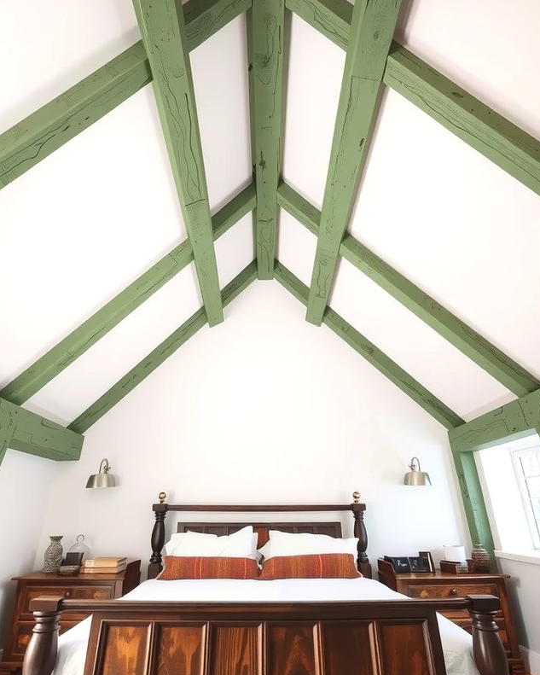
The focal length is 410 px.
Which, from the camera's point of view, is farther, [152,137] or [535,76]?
[152,137]

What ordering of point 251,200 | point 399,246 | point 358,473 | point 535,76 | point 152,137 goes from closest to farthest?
point 535,76, point 152,137, point 399,246, point 251,200, point 358,473

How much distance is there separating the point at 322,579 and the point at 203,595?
97cm

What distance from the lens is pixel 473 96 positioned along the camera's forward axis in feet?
5.90

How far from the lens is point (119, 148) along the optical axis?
2196 mm

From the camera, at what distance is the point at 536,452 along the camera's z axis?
135 inches

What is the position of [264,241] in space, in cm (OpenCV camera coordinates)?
(-6, -88, 379)

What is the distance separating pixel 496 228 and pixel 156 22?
1.83 metres

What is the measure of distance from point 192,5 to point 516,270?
2.06 m

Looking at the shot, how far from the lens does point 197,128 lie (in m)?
2.22

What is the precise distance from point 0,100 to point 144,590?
8.97 ft

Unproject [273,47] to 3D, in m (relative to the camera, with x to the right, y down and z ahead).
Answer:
(0.02, -1.53, 2.22)

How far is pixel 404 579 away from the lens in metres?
3.07

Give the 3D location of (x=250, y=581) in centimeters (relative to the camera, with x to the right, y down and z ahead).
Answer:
(-14, 172, 290)

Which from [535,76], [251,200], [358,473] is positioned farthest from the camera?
[358,473]

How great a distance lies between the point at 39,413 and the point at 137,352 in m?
0.91

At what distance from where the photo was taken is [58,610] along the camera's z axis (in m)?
1.55

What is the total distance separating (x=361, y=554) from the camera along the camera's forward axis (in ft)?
11.3

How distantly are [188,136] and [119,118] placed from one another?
356 millimetres

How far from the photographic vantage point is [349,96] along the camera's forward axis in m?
2.07

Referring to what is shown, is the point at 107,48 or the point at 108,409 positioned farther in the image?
the point at 108,409

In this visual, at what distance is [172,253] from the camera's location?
3040mm

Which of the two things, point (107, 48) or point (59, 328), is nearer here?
point (107, 48)
